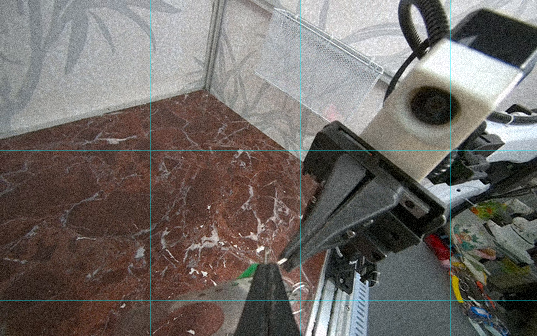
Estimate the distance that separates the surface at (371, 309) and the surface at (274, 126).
64.8 centimetres
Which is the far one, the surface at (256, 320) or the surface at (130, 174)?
the surface at (130, 174)
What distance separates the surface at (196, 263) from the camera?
37.4 centimetres
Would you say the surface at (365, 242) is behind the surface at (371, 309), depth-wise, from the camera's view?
no
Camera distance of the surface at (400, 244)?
14.4 centimetres
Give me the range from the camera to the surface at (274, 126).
82.0 centimetres
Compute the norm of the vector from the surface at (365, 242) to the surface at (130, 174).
49.7 centimetres
